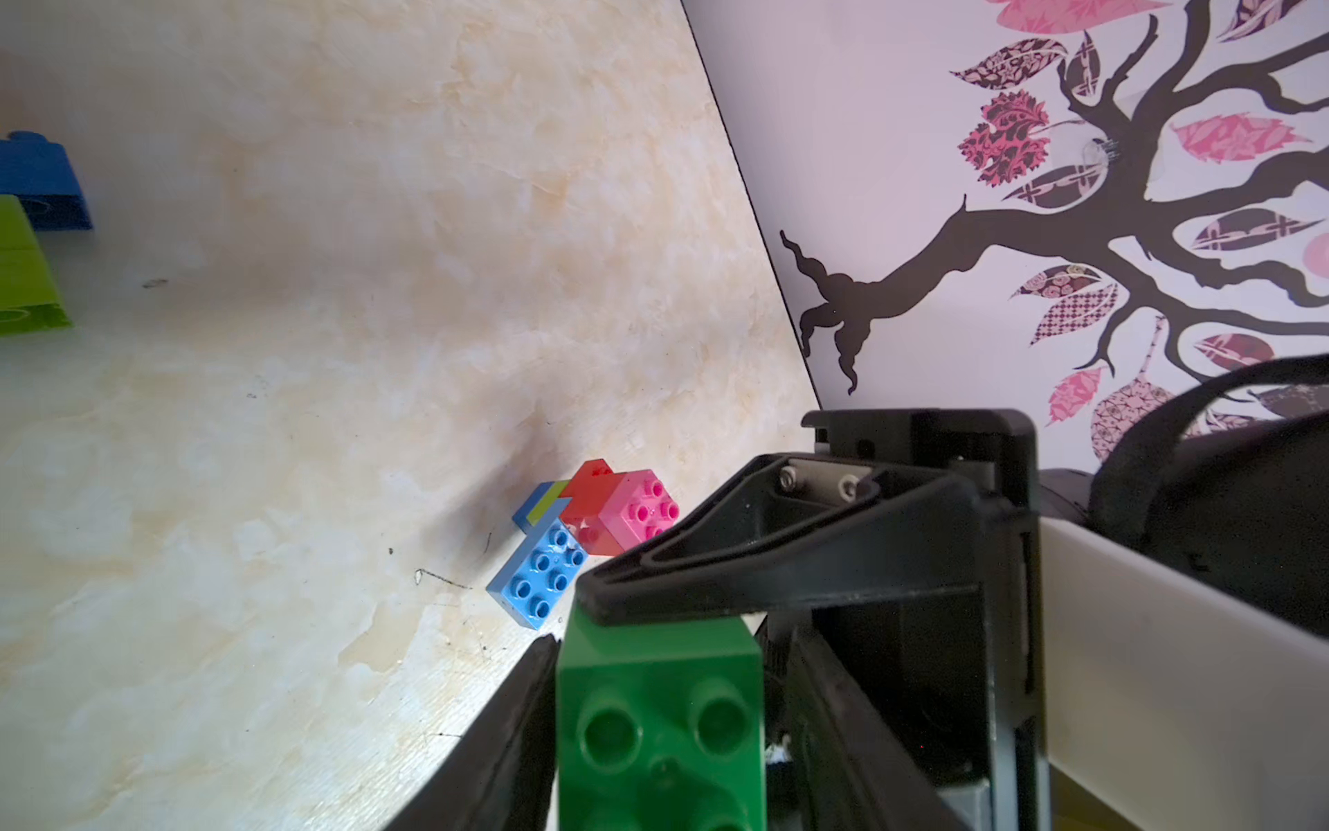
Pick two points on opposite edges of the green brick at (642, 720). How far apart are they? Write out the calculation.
Physical span ~ 3.4 cm
Endpoints: (556, 720), (763, 720)
Span in pixels = 763 - 556 = 207 px
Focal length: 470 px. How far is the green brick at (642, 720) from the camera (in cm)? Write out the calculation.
Distance = focal length * physical span / span in pixels = 470 * 3.4 / 207 = 7.7 cm
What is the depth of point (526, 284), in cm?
35.4
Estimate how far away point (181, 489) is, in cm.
20.7
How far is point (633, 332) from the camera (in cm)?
42.7
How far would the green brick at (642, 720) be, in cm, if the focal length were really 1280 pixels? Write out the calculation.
Distance = focal length * physical span / span in pixels = 1280 * 3.4 / 207 = 21.0 cm
